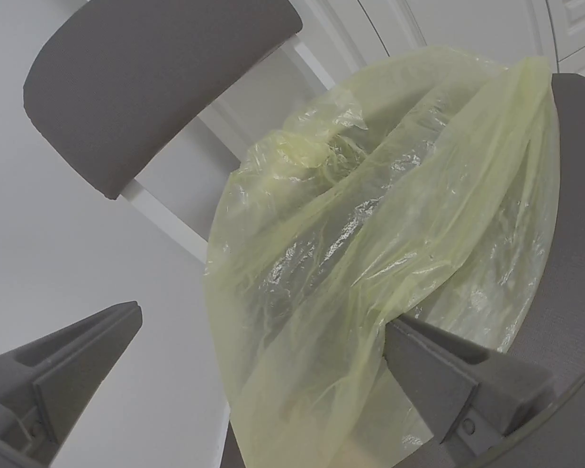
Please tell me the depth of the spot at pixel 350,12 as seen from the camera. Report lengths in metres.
0.31 metres
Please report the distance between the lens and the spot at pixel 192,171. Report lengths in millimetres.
660 millimetres
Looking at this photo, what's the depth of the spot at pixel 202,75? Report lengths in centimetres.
24 centimetres
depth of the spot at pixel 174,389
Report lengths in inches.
18 inches
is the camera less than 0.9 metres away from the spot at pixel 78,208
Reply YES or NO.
YES
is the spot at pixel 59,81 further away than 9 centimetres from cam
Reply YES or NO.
YES
